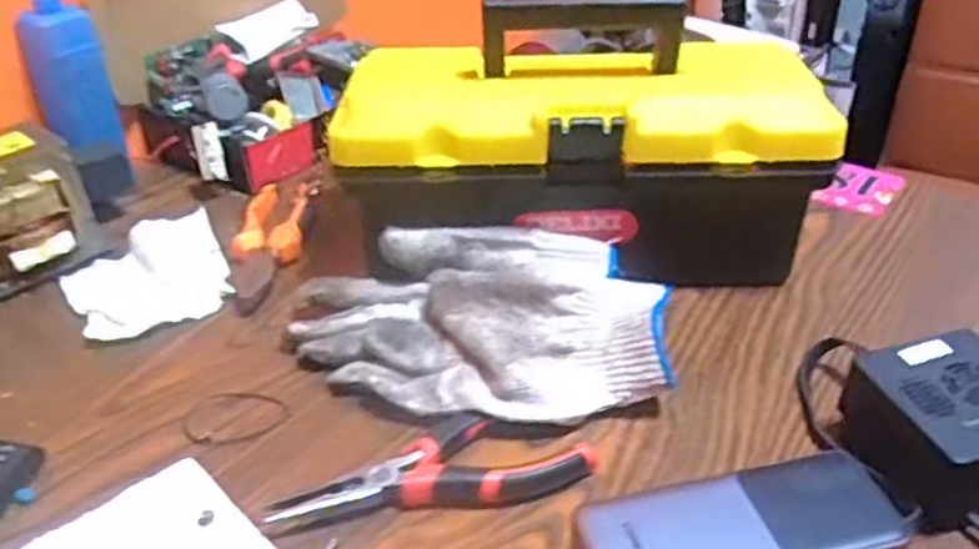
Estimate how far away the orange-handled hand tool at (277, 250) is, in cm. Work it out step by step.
Edge pixels: (277, 185), (242, 315)
Physical size across the line of sight ≈ 9.1 cm
Size in the image = √((277 - 242)² + (315 - 185)²) = 135 px
Focal length ≈ 870 px
Depth = focal length × physical size / size in the image = 870 × 9.1 / 135 = 58.6 cm
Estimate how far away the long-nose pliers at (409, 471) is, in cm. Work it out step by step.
Edge pixels: (269, 505), (595, 469)
Physical size across the line of sight ≈ 16.2 cm
Size in the image = √((595 - 269)² + (505 - 469)²) = 328 px
Depth = focal length × physical size / size in the image = 870 × 16.2 / 328 = 43.0 cm
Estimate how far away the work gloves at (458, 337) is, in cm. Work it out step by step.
Edge pixels: (287, 325), (664, 325)
Physical size across the line of sight ≈ 21.3 cm
Size in the image = 664 - 287 = 377 px
Depth = focal length × physical size / size in the image = 870 × 21.3 / 377 = 49.2 cm
